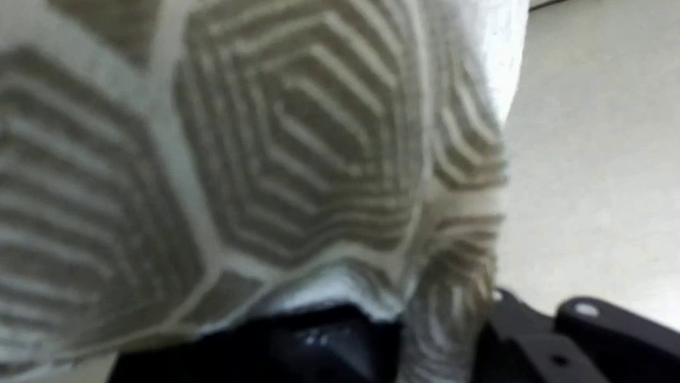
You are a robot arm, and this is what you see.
depth to the spot at [401, 302] ... 10.7 centimetres.
the spot at [528, 293] z distance from camera ... 55.2 centimetres.
farther from lens, the spot at [659, 232] or the spot at [231, 30] ... The spot at [659, 232].
the spot at [635, 188] distance from lens ... 56.0 centimetres.
the spot at [629, 179] depth ... 56.3 centimetres.
